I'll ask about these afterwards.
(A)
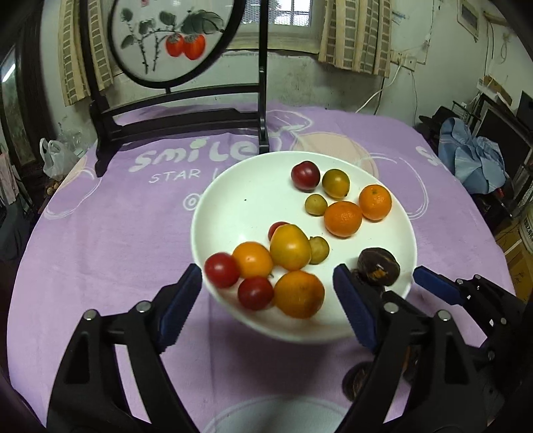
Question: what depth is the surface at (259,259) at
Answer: ~17.6 cm

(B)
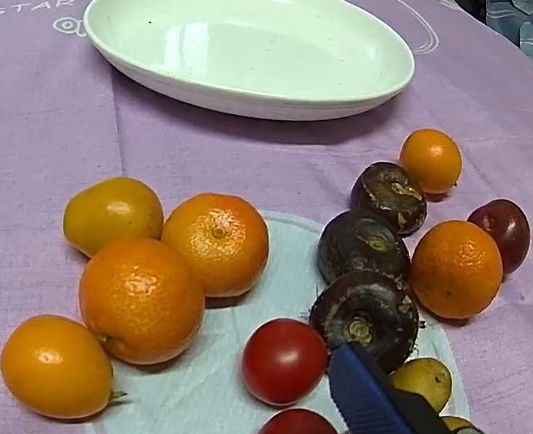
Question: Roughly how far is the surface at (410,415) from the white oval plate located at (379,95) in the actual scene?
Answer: ~21.4 cm

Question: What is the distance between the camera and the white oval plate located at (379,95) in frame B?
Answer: ~26.4 cm

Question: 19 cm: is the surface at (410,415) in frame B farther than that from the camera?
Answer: No

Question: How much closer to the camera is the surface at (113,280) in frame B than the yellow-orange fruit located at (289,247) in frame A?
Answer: 3.3 cm

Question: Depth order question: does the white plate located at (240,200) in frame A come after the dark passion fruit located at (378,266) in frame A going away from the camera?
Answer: Yes

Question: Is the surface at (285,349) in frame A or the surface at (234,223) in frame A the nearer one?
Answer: The surface at (285,349) in frame A

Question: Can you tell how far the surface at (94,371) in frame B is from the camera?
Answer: ~12.8 cm

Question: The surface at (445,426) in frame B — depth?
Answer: ~8.2 cm

